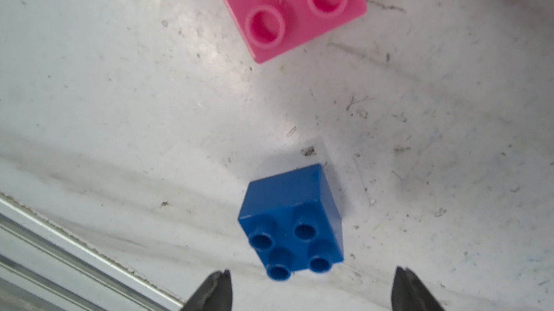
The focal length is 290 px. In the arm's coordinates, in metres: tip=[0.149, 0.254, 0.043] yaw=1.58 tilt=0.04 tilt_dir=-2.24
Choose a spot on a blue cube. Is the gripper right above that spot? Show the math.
Blue cube: at (293, 219)
Going straight down, the gripper lands at: (313, 265)
Gap right in the image ≈ -0.007 m
Gap up in the image ≈ 0.020 m
Image right, in the arm's axes = (cos(yaw), sin(yaw)) = (cos(1.58), sin(1.58)) = (-0.009, 1.000)
Image up, in the arm's axes = (-sin(yaw), cos(yaw)) = (-1.000, -0.009)
Move = gap right * image right + gap up * image up = -0.007 * (-0.009, 1.000) + 0.020 * (-1.000, -0.009) = (-0.020, -0.007) m
Goal = tip + move = (0.149, 0.254) + (-0.020, -0.007) = (0.129, 0.247) m
Length of the move = sqrt((-0.020)^2 + (-0.007)^2) = 0.021 m
Lined up (within 0.02 m)? 0.021 >= 0.02, so no
